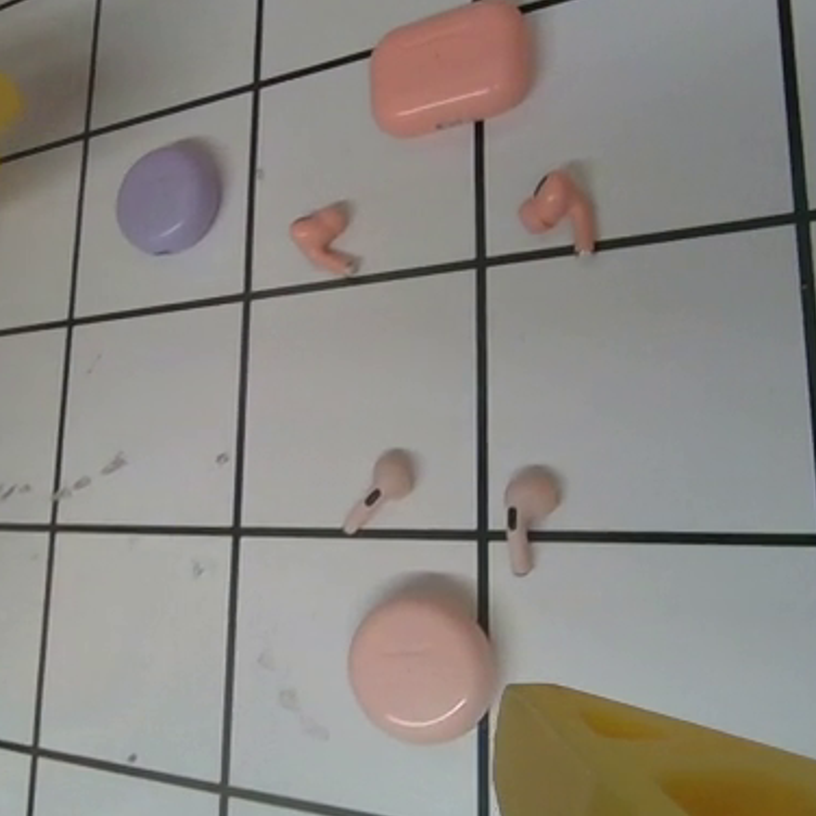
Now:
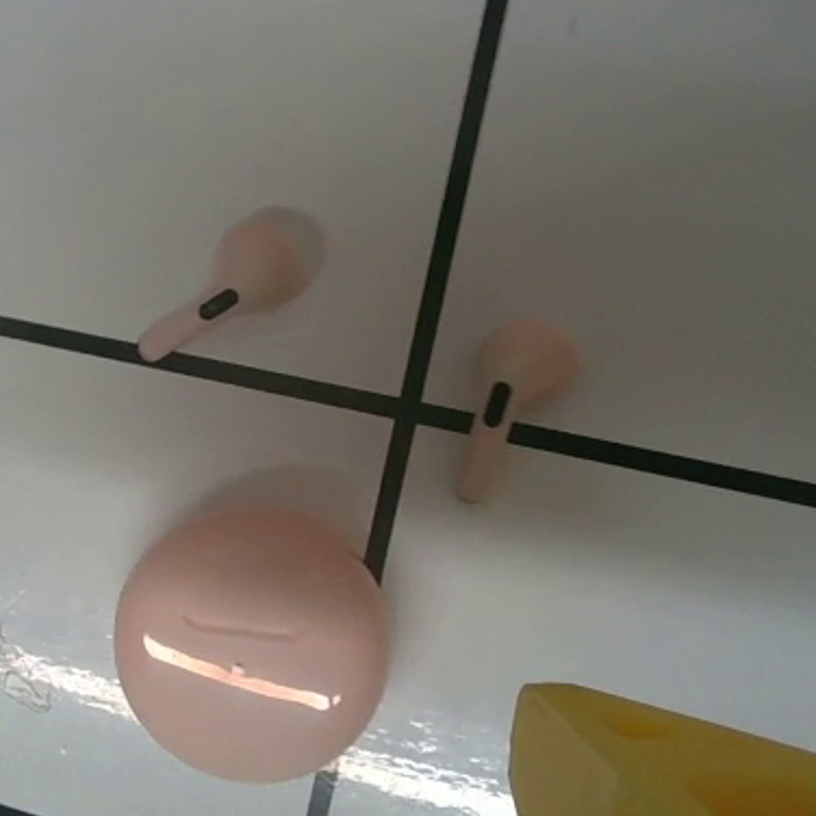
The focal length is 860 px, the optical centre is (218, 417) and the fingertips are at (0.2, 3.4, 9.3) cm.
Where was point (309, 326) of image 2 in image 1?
[423, 503]
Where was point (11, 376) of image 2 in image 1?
[285, 555]
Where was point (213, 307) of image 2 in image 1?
[371, 499]
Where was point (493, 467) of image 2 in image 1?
[524, 553]
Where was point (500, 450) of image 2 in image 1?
[524, 543]
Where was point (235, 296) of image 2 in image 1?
[379, 492]
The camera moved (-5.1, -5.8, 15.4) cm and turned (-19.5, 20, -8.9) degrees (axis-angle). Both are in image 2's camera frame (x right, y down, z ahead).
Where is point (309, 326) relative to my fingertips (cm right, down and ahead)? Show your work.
In image 1: (423, 503)
Lens distortion: small
With the camera's turn undone = (423, 503) rotated by (19.5, -20, 8.9) degrees = (126, 213)
Shift in x = 126 − 309 = -183 px
Pixels from centre = 126 − 218 = -92 px
Depth = (focal length × move right − pixels from centre × move ahead) ÷ shift = (860 × (-5.1) − (-92) × 15.4) ÷ (-183) = (-4386 − (-1416.8)) ÷ (-183) = -2969.2 ÷ (-183) = 16.2 cm
Right of the camera = (x − centre x) × depth ÷ focal length = (309 − 218) × 16.2 ÷ 860 = 1.7 cm
Down from the camera = (y − centre y) × depth ÷ focal length = (326 − 417) × 16.2 ÷ 860 = -1.7 cm
Offset = (right, down, depth) − fingertips = (1.7, -1.7, 16.2) − (0.2, 3.4, 9.3) = (1.5, -5.1, 6.9) cm
Would the fingertips close on that exact spot? no
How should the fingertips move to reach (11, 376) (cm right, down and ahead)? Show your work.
In image 1: (285, 555)
Lens distortion: small
With the camera's turn undone = (285, 555) rotated by (19.5, -20, 8.9) degrees = (-23, 242)
Shift in y = 242 − 376 = -134 px
Pixels from centre = 242 − 417 = -175 px
Depth = (focal length × move down − pixels from centre × move ahead) ÷ shift = (860 × (-5.8) − (-175) × 15.4) ÷ (-134) = (-4988 − (-2695)) ÷ (-134) = -2293 ÷ (-134) = 17.1 cm
Right of the camera = (x − centre x) × depth ÷ focal length = (11 − 218) × 17.1 ÷ 860 = -4.1 cm
Down from the camera = (y − centre y) × depth ÷ focal length = (376 − 417) × 17.1 ÷ 860 = -0.8 cm
Offset = (right, down, depth) − fingertips = (-4.1, -0.8, 17.1) − (0.2, 3.4, 9.3) = (-4.3, -4.2, 7.8) cm
Would the fingertips close on that exact spot? no
